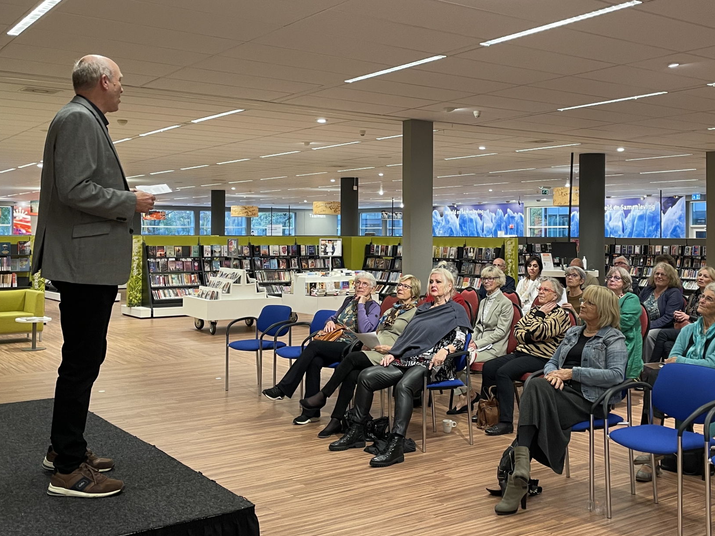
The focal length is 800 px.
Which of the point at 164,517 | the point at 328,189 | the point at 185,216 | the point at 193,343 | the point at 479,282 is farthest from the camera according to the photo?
the point at 185,216

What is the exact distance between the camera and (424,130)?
11.3 meters

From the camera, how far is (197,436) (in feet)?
21.7

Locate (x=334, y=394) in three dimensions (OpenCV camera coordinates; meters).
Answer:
(-0.23, 1.28, 8.21)

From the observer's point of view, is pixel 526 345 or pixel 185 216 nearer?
pixel 526 345

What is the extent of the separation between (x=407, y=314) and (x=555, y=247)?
10.6m

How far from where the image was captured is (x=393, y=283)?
50.7 feet

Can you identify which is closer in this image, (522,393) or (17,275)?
(522,393)

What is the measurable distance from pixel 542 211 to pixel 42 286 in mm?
25725

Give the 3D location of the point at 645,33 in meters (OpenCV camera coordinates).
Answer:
(2.35, -1.92, 6.31)

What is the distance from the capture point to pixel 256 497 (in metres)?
5.00

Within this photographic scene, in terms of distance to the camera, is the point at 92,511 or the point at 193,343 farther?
the point at 193,343

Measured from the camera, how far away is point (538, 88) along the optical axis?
8.71 metres

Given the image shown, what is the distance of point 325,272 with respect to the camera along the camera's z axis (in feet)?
51.4

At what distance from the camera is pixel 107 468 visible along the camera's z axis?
3.57m

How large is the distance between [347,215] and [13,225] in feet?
79.7

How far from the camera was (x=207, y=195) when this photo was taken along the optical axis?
32.2m

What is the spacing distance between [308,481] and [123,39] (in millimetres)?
4061

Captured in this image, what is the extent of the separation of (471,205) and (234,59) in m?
30.5

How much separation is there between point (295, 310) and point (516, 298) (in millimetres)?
5941

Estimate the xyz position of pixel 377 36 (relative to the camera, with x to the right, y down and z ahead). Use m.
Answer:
(0.17, -1.95, 6.65)

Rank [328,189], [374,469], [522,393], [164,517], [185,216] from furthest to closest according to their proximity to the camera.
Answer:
[185,216] > [328,189] > [374,469] > [522,393] > [164,517]

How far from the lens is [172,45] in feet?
23.2
